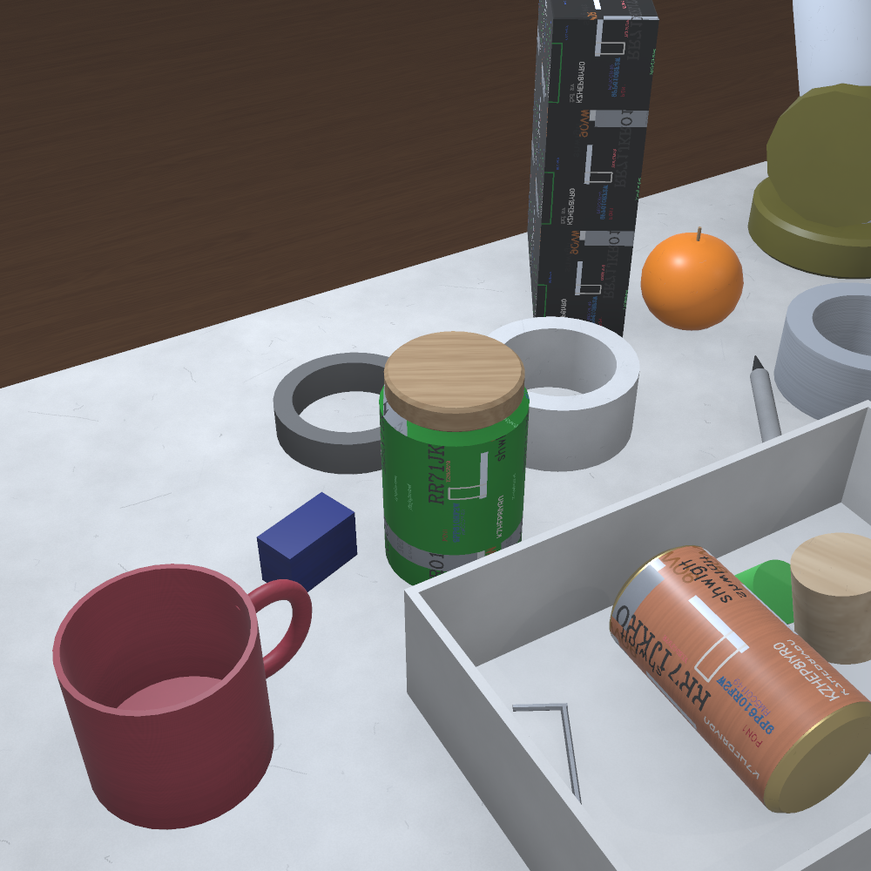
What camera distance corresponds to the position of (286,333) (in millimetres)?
853

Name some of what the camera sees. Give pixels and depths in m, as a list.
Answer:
- box [588, 154]: 0.758 m
- can [742, 678]: 0.518 m

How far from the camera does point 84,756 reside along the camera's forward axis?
52.2 cm

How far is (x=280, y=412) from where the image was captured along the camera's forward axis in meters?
0.738

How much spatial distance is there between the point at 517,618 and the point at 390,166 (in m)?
2.342

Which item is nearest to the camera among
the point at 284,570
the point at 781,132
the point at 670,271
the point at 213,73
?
the point at 284,570

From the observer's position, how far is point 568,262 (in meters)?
0.808

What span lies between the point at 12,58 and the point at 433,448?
3.261 m

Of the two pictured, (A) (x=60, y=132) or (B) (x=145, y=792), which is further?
(A) (x=60, y=132)

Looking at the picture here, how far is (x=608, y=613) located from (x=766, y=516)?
0.372ft

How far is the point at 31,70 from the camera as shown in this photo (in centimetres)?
330.9

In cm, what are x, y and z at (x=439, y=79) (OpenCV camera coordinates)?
(1.1, -99.4, 324.7)

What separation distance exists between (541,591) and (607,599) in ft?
0.175

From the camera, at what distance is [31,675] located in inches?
23.67

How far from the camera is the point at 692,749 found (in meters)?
0.560

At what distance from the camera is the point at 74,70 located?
3313 mm

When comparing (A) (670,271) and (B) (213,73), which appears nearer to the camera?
(A) (670,271)

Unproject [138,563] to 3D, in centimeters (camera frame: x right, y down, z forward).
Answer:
(-17.0, 7.3, 66.6)
